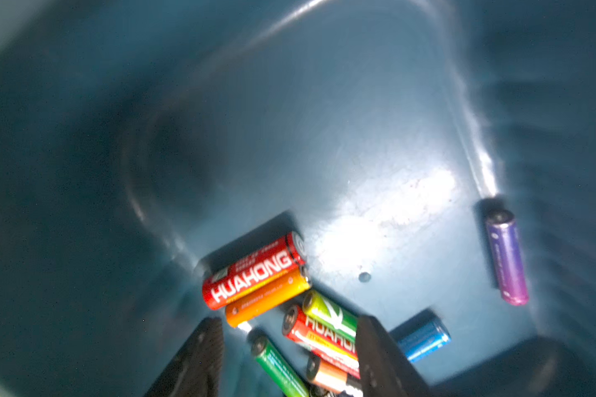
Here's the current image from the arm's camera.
Where does the red battery located at 266,264 sit, left or right, with respect to the gripper? Reply in plain English.
With respect to the fingers, the red battery located at 266,264 is located on the left.
Which way should the end effector shift to line up with the blue battery located at 430,337, left or right? Reply in plain English.
The blue battery located at 430,337 is positioned to the gripper's right.
How far away along the pointing direction is the red battery located at 266,264 from the gripper fingertips in cm? Reply in plain English.
Looking down the gripper's axis, the fingertips are behind the red battery located at 266,264 by 2.5 cm.
Teleop check: in the wrist view, should I jog up or down to line up with the blue battery located at 430,337, and how far in cm? Reply in plain English.
From the hand camera's perspective, the blue battery located at 430,337 is offset from the gripper centerline by 4.1 cm down.
How far is the blue battery located at 430,337 from where the picture was taken in cm? Reply in plain English.
Seen from the camera, the blue battery located at 430,337 lies at a depth of 13.6 cm.
